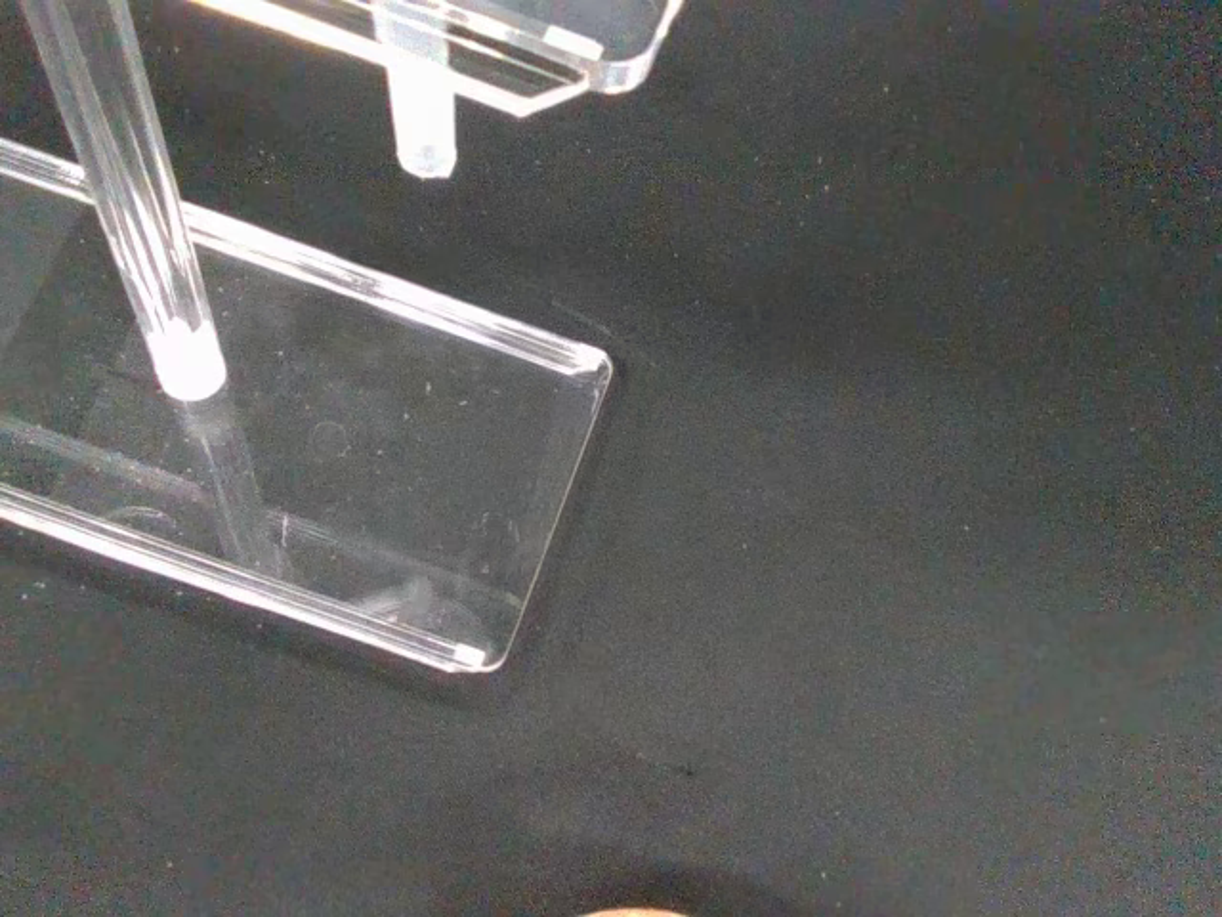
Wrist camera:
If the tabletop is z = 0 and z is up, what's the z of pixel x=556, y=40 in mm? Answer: Its height is 185 mm.
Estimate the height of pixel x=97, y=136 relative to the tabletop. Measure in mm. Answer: It's 97 mm up.
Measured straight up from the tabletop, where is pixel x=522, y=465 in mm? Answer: It's 0 mm up.
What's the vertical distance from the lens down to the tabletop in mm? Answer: It's 274 mm up.
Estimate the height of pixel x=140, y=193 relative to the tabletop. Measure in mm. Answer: Its height is 81 mm.
